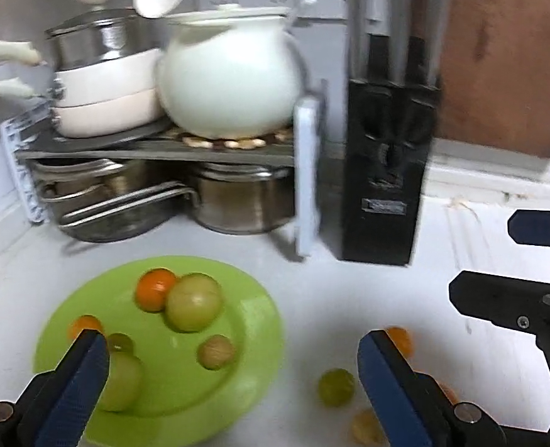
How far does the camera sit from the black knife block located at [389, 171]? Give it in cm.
36.6 cm.
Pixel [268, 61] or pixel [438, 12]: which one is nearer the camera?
Pixel [438, 12].
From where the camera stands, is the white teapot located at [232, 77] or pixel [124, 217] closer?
The white teapot located at [232, 77].
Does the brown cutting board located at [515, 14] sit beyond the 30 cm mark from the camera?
Yes.
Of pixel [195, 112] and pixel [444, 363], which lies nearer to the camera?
Pixel [444, 363].
